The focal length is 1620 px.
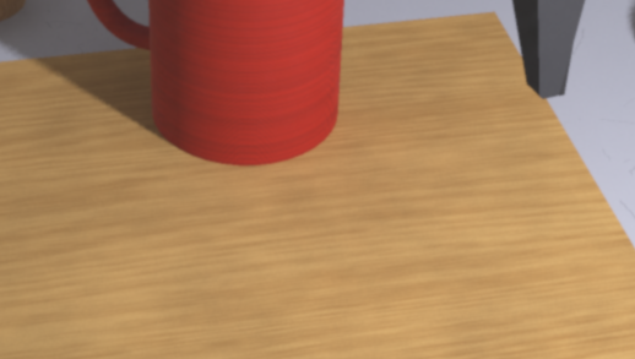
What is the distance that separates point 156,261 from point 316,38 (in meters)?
0.107

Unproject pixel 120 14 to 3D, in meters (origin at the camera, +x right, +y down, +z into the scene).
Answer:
(-0.083, -0.070, 0.678)

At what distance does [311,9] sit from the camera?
2.024 ft

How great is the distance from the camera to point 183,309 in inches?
23.02

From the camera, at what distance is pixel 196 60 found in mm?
625

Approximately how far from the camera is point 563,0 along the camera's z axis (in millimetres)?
274

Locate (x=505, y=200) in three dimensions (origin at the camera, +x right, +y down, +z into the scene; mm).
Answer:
(74, 8, 641)

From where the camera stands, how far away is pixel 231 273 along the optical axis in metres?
0.601

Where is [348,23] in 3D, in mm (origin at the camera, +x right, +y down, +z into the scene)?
(14, -71, 742)

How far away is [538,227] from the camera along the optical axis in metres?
0.629

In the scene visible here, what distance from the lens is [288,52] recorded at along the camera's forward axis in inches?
24.50

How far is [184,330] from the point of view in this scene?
576mm

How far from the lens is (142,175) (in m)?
0.644
